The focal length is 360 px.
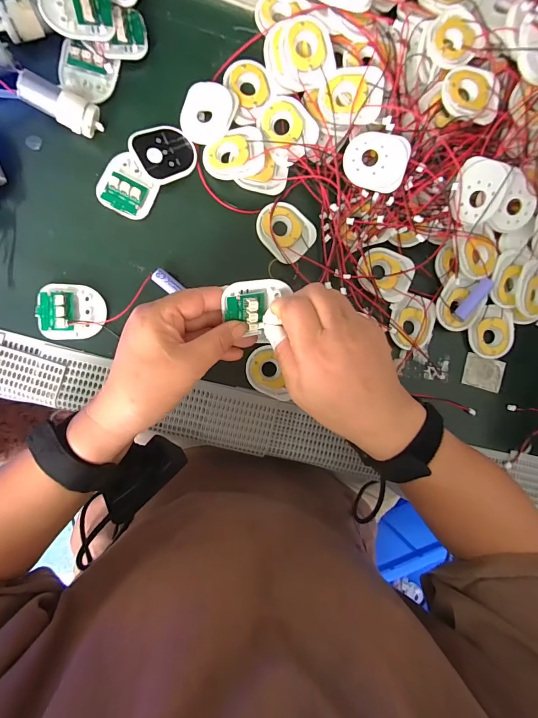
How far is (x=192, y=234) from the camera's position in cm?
35.4

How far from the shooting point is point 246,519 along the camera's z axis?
11.57 inches

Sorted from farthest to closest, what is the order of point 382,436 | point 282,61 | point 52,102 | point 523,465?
point 523,465 > point 282,61 > point 52,102 > point 382,436

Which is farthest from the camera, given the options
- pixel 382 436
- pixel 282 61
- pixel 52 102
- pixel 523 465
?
pixel 523 465

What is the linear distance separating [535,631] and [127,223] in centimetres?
44.1

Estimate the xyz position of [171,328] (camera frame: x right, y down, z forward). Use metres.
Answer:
(-0.065, -0.021, 0.239)

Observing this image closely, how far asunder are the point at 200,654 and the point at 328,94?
44.0 centimetres

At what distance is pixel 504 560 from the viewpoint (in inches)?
10.62

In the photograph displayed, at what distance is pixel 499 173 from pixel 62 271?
41.4cm

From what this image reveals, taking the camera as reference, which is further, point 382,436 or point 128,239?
point 128,239

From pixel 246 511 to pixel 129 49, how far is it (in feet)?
1.399

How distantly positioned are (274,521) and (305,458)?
0.085 meters

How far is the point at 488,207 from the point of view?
345 millimetres

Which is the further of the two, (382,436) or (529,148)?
(529,148)

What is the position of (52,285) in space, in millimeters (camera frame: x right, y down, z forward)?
(-197, -66, 325)

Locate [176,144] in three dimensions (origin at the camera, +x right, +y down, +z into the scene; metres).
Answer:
(-0.087, -0.202, 0.338)

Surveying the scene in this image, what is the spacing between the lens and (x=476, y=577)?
27.5 cm

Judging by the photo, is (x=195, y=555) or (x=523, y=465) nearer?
(x=195, y=555)

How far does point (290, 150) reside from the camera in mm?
344

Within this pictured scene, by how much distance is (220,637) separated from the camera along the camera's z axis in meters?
0.206

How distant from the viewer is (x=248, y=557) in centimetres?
25.7

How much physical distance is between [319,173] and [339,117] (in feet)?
0.177

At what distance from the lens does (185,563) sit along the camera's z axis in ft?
0.808
